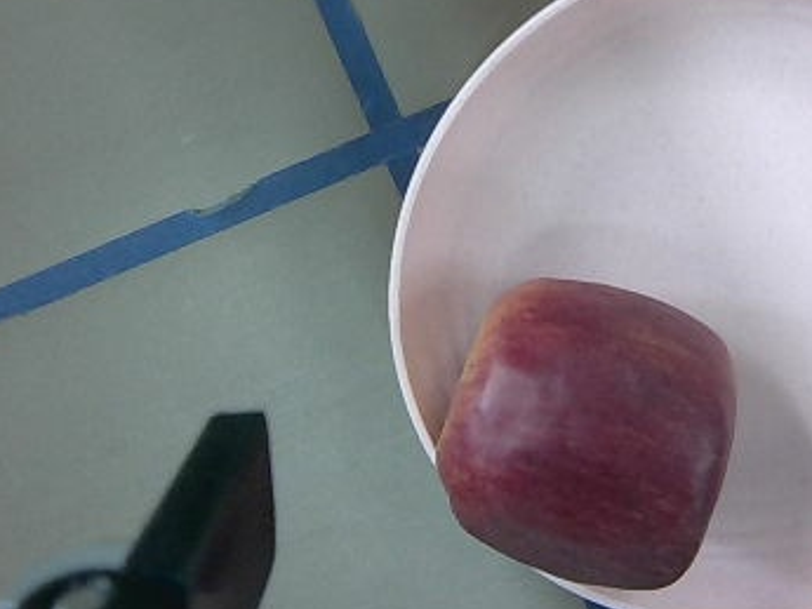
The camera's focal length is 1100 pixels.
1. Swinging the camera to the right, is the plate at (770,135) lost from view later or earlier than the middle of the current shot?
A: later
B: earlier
A
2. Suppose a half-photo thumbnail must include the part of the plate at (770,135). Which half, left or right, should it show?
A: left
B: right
B
